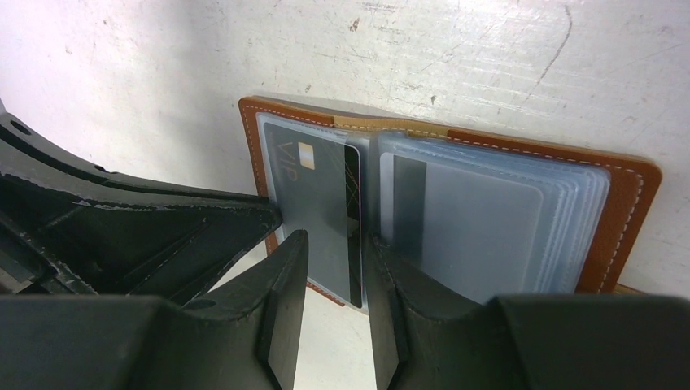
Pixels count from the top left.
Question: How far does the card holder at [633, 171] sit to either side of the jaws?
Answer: Right 8.2 cm

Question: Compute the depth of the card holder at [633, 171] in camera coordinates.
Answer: Around 9.5 cm

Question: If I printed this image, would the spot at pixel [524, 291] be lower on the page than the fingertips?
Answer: Yes

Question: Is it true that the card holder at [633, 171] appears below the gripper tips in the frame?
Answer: No

